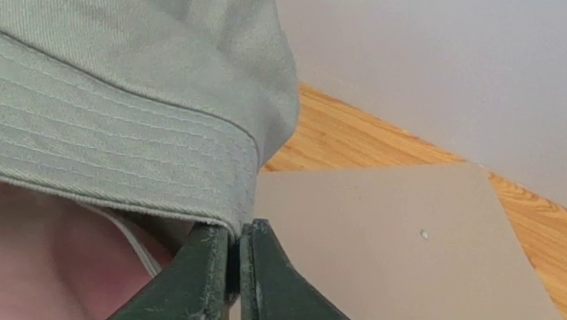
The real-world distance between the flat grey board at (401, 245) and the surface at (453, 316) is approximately 7.8 centimeters.
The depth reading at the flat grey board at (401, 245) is 57.4 centimeters.
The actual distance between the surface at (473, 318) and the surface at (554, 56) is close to 23.7 centimeters.
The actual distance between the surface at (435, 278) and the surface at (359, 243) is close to 7.3 centimeters.
